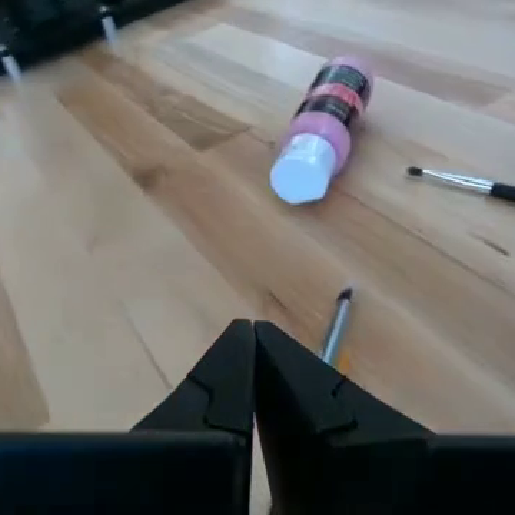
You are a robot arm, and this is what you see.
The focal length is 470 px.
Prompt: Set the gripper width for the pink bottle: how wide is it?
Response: ~3.1cm

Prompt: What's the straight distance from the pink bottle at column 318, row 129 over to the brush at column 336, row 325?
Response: ~9.7cm

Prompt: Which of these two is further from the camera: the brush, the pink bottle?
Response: the pink bottle

